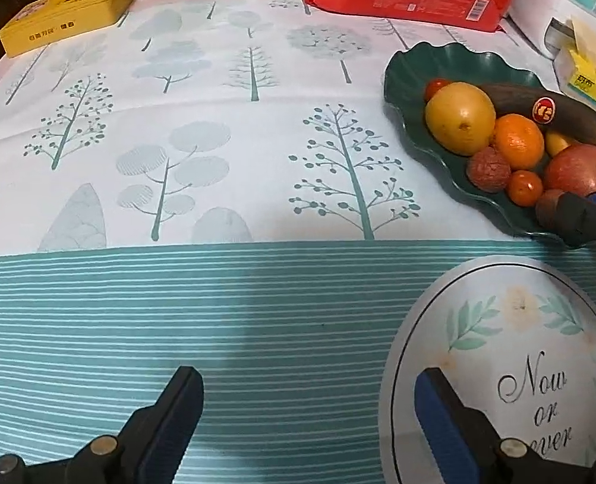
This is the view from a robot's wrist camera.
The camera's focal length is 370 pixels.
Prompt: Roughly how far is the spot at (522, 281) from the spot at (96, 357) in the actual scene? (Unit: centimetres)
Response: About 26.2 cm.

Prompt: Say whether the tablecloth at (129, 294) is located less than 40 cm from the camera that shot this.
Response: Yep.

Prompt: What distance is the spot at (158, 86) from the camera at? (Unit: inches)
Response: 11.2 in or so.

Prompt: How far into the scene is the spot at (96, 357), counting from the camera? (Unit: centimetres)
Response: Estimated at 16.7 cm.

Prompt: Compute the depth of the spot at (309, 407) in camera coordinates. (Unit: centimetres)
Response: The camera is 16.3 cm from the spot at (309, 407).

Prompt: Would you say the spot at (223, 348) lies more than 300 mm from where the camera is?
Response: Nope.

